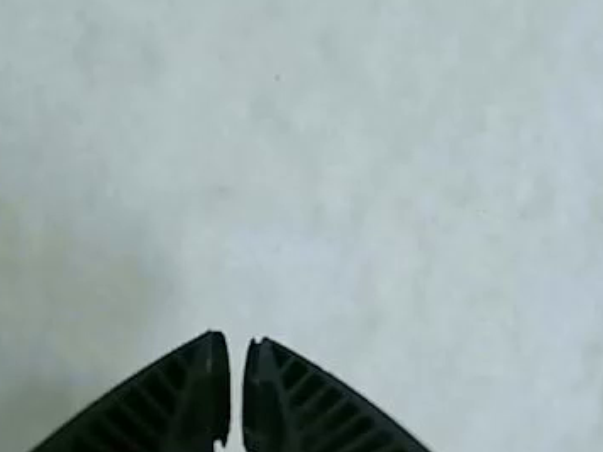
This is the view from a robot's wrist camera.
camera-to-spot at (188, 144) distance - 6.1 inches
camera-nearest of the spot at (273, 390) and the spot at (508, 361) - the spot at (273, 390)
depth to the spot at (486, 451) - 7.0 inches
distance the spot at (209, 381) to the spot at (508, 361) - 3.7 inches
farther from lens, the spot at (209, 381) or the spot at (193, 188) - the spot at (193, 188)
